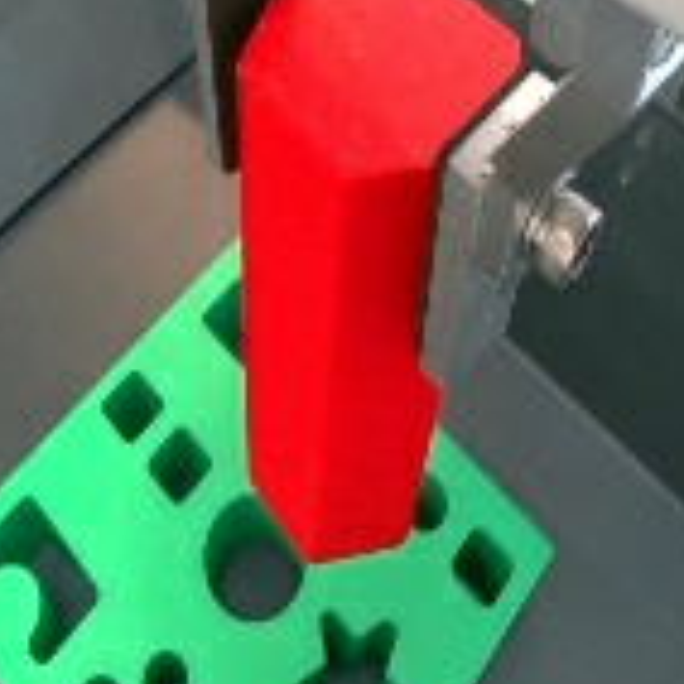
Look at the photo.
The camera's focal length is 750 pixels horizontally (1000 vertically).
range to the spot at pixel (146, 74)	567 mm
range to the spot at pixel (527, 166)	110 mm
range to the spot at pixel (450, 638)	369 mm
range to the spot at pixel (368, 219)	125 mm
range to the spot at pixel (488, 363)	495 mm
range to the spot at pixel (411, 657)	363 mm
